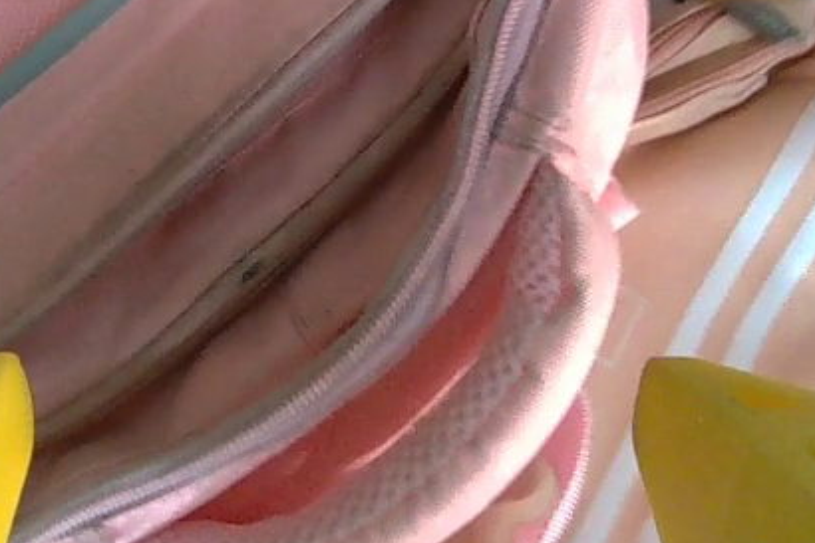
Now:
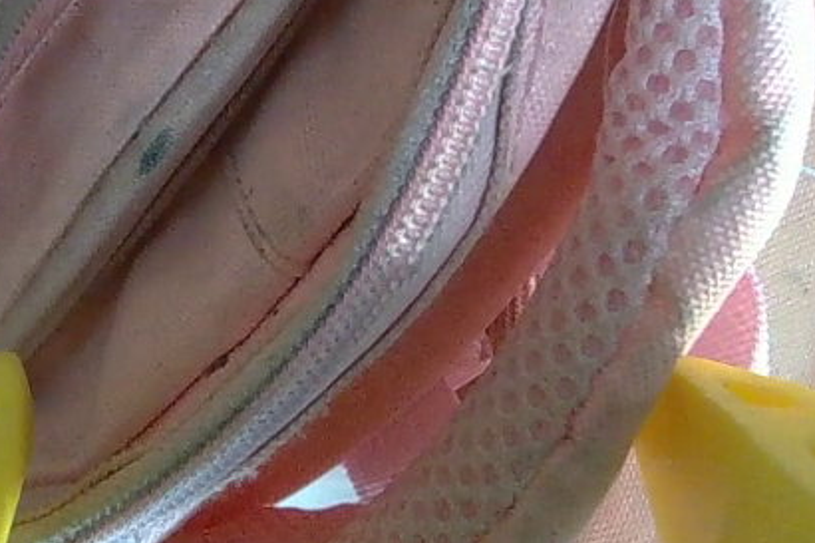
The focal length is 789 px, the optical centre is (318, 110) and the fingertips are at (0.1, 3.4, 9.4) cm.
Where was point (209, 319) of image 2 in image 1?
[258, 370]
